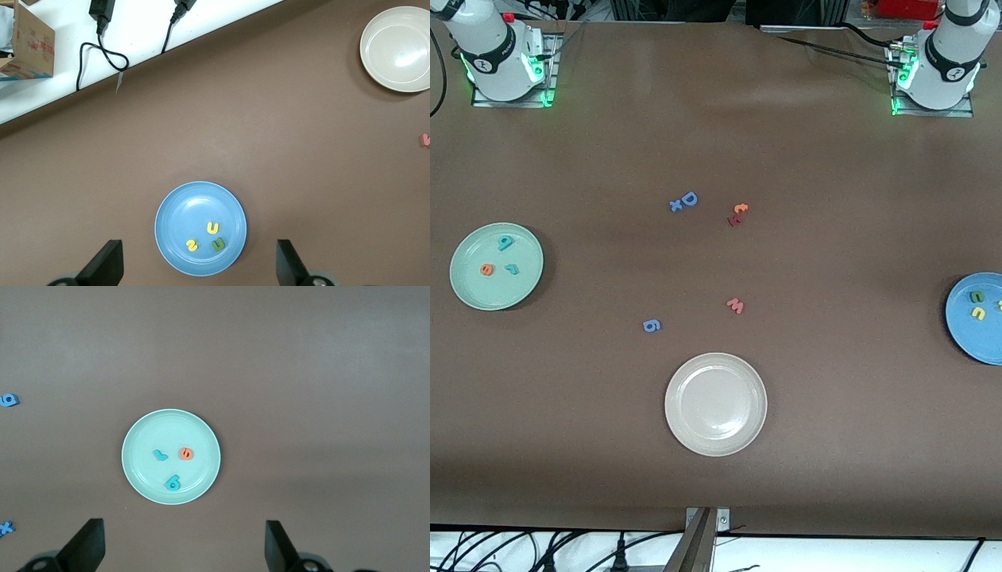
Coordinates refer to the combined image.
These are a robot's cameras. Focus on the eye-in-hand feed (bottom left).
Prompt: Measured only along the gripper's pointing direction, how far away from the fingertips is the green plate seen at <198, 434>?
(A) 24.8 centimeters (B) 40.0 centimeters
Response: B

